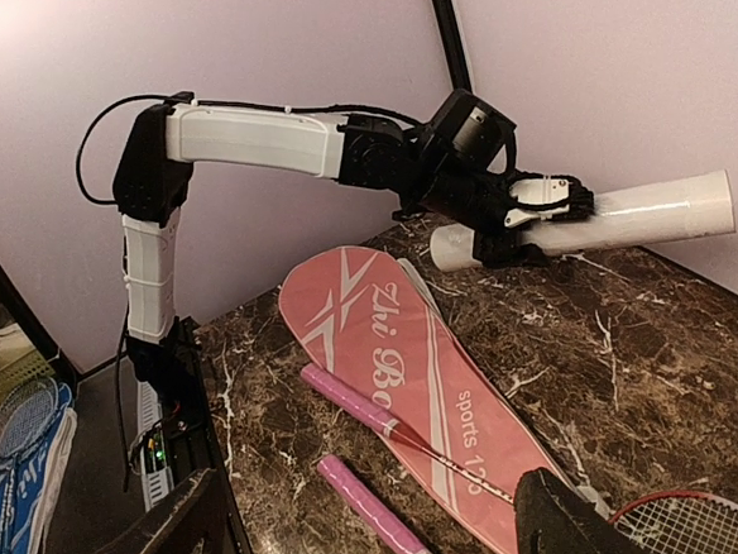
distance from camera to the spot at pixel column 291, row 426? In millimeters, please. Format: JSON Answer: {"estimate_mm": 539}
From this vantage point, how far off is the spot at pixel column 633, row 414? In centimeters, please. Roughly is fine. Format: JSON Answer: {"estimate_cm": 41}
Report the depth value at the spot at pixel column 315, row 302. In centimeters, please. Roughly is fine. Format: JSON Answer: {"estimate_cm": 73}
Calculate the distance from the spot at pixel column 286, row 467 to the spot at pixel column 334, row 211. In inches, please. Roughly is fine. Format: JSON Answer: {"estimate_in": 21}
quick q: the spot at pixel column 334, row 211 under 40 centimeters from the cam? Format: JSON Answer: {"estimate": false}
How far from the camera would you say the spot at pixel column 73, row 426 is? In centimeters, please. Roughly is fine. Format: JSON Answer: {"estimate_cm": 62}
